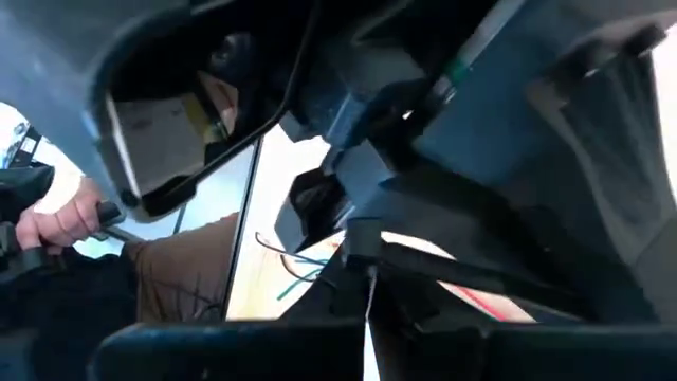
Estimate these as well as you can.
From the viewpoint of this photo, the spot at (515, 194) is 6.4 centimeters away.
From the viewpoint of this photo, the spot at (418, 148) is 7.1 centimeters away.
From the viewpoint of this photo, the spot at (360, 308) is 6.2 centimeters away.
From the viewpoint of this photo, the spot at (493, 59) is 5.2 centimeters away.
